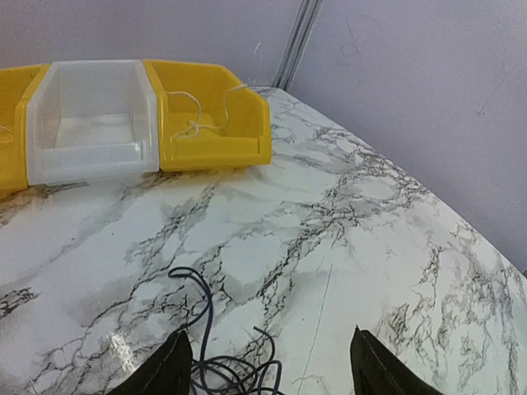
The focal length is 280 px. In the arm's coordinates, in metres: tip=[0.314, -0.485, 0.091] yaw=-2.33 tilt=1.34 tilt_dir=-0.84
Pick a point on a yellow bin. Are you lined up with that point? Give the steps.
Yellow bin: pixel (212, 143)
Where the gripper would land if it went straight down: (230, 389)
Gap right in the image ≈ -0.046 m
Gap up in the image ≈ 0.201 m
Image right, in the arm's axes = (cos(yaw), sin(yaw)) = (cos(-2.33), sin(-2.33)) = (-0.688, -0.725)
Image up, in the arm's axes = (-sin(yaw), cos(yaw)) = (0.725, -0.688)
Move = gap right * image right + gap up * image up = -0.046 * (-0.688, -0.725) + 0.201 * (0.725, -0.688) = (0.177, -0.105) m
Target = tip + move = (0.314, -0.485) + (0.177, -0.105) = (0.491, -0.590) m
Length of the move = sqrt(0.177^2 + (-0.105)^2) = 0.206 m
Lined up (within 0.02 m)? 0.206 >= 0.02, so no
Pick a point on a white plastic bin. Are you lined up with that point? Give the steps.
White plastic bin: pixel (92, 109)
Where the gripper would land if it went straight down: (230, 389)
Gap right in the image ≈ -0.225 m
Gap up in the image ≈ 0.277 m
Image right, in the arm's axes = (cos(yaw), sin(yaw)) = (cos(-2.33), sin(-2.33)) = (-0.688, -0.725)
Image up, in the arm's axes = (-sin(yaw), cos(yaw)) = (0.725, -0.688)
Move = gap right * image right + gap up * image up = -0.225 * (-0.688, -0.725) + 0.277 * (0.725, -0.688) = (0.356, -0.027) m
Target = tip + move = (0.314, -0.485) + (0.356, -0.027) = (0.670, -0.512) m
Length of the move = sqrt(0.356^2 + (-0.027)^2) = 0.357 m
Lined up (within 0.02 m)? 0.357 >= 0.02, so no
